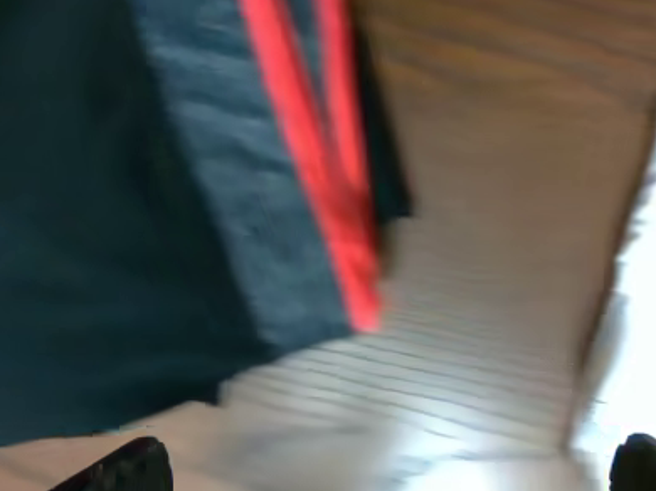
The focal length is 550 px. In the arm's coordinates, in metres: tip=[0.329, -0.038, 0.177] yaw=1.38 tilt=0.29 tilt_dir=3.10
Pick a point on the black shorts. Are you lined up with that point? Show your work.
Black shorts: at (2, 221)
Going straight down, the gripper lands at: (407, 276)
Gap right in the image ≈ -0.139 m
Gap up in the image ≈ 0.033 m
Image right, in the arm's axes = (cos(yaw), sin(yaw)) = (cos(1.38), sin(1.38)) = (0.190, 0.982)
Image up, in the arm's axes = (-sin(yaw), cos(yaw)) = (-0.982, 0.190)
Move = gap right · image right + gap up · image up = -0.139 · (0.190, 0.982) + 0.033 · (-0.982, 0.190) = (-0.059, -0.130) m
New position = tip + move = (0.329, -0.038) + (-0.059, -0.130) = (0.270, -0.168) m
Length of the move = √((-0.059)² + (-0.130)²) = 0.143 m
Lined up (within 0.02 m)? 0.143 ≥ 0.02, so no
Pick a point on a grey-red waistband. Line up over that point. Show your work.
Grey-red waistband: at (296, 153)
Going straight down, the gripper lands at: (407, 276)
Gap right in the image ≈ -0.042 m
Gap up in the image ≈ 0.058 m
Image right, in the arm's axes = (cos(yaw), sin(yaw)) = (cos(1.38), sin(1.38)) = (0.190, 0.982)
Image up, in the arm's axes = (-sin(yaw), cos(yaw)) = (-0.982, 0.190)
Move = gap right · image right + gap up · image up = -0.042 · (0.190, 0.982) + 0.058 · (-0.982, 0.190) = (-0.065, -0.030) m
New position = tip + move = (0.329, -0.038) + (-0.065, -0.030) = (0.264, -0.068) m
Length of the move = √((-0.065)² + (-0.030)²) = 0.072 m
Lined up before moving (within 0.02 m)? 0.072 ≥ 0.02, so no
